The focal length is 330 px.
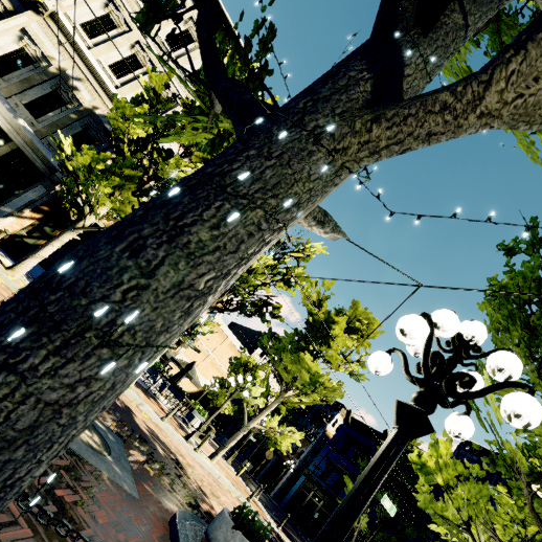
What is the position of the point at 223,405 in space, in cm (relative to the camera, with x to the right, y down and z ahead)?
(-206, 591, 1427)

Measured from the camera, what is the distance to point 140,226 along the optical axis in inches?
30.4

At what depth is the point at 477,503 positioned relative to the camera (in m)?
4.37

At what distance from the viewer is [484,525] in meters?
4.71

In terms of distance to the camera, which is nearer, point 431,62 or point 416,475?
point 431,62

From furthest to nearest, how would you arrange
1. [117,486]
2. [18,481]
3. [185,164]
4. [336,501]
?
[336,501]
[185,164]
[117,486]
[18,481]

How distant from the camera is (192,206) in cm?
81

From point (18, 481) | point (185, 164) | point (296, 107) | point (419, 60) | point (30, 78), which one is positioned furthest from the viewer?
point (30, 78)

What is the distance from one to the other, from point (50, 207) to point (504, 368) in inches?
645

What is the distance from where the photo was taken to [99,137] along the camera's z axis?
14.9 meters

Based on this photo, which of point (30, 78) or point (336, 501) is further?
point (336, 501)

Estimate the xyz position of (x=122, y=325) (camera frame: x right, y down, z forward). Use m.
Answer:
(-0.29, 0.11, 0.65)

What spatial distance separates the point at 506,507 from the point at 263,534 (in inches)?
161

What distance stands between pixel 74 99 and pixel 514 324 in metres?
16.8

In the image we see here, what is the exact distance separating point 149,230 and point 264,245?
30cm

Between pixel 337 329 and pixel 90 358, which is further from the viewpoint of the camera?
pixel 337 329

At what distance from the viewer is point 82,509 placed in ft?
11.5

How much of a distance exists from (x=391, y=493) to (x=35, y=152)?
92.1 feet

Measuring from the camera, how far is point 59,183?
1389 centimetres

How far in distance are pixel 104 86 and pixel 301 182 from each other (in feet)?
56.2

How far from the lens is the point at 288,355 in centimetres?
1494

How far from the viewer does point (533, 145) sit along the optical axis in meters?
3.26

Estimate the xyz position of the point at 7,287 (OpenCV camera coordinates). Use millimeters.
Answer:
(-7342, 496, 9545)
